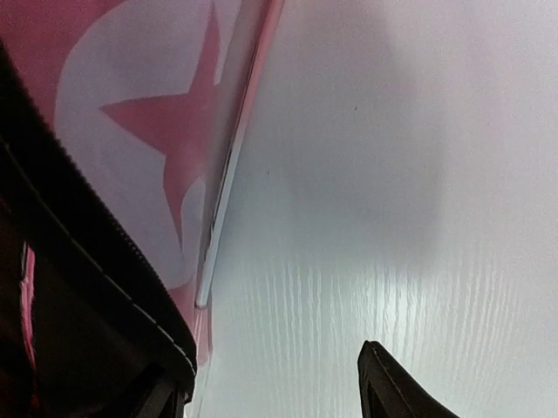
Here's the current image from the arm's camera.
the spot at pixel (x=237, y=37) vs the spot at pixel (x=515, y=188) depth delta - 3 cm.
range to the spot at pixel (x=381, y=35) - 12 cm.
estimated 3D distance, the spot at pixel (x=345, y=316) to the spot at pixel (x=316, y=167) - 8 cm.
